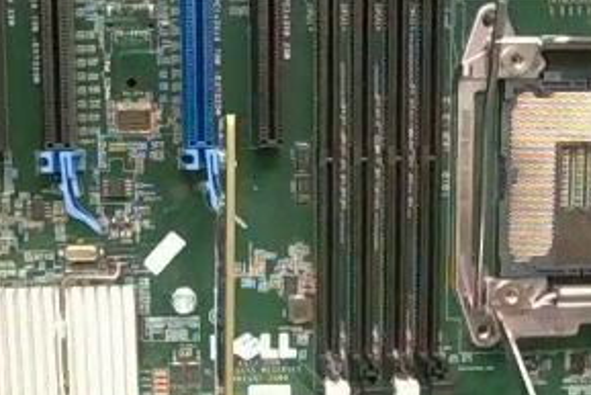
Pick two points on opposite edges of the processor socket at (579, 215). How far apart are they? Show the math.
Actual size ~ 8.6 cm
Endpoints: (578, 327), (581, 36)
Size in pixels = sqrt((581 - 578)**2 + (327 - 36)**2) = 291 px
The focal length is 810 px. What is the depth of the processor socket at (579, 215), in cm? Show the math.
Distance from the camera = focal length * actual size / size in pixels = 810 * 8.6 / 291 = 23.9 cm
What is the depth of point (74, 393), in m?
0.241
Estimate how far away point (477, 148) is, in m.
0.241
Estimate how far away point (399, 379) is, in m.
0.237
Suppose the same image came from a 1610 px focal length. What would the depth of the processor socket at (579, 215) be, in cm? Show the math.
Distance from the camera = focal length * actual size / size in pixels = 1610 * 8.6 / 291 = 47.6 cm
